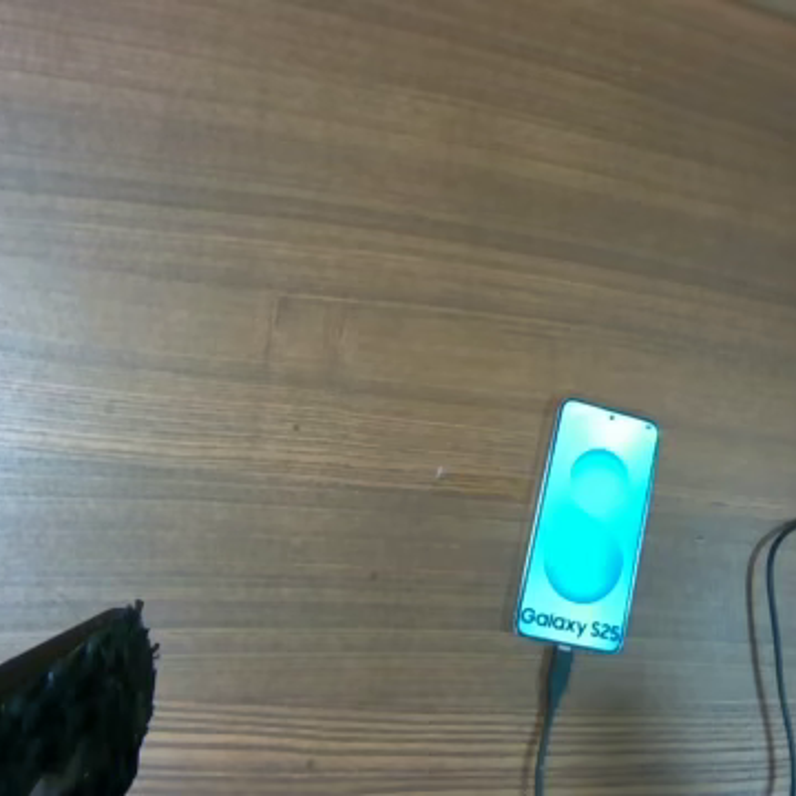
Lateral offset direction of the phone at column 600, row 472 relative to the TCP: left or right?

right

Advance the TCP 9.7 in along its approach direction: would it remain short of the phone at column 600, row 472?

Yes

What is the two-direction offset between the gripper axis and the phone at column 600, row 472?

Right by 2.4 in / down by 6.5 in

